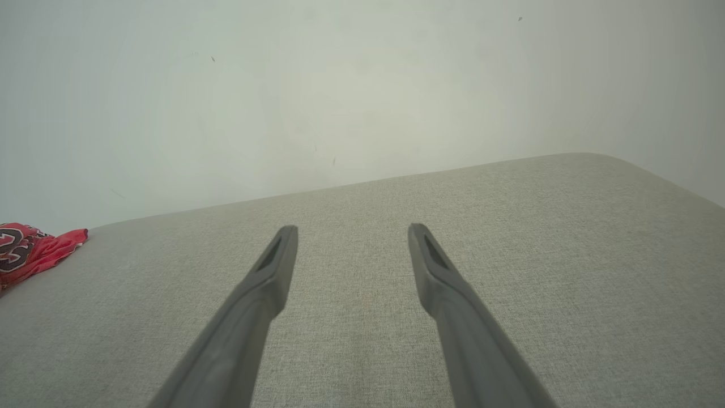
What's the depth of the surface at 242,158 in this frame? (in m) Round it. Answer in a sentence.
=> In this image, the depth of the surface at 242,158 is roughly 0.63 metres.
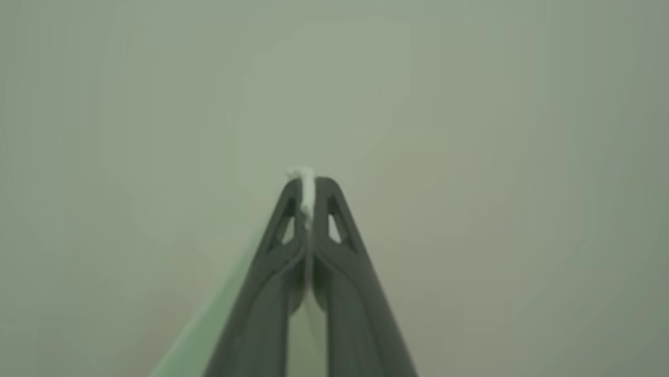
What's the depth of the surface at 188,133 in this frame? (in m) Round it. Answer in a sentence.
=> In this image, the depth of the surface at 188,133 is roughly 0.32 metres.
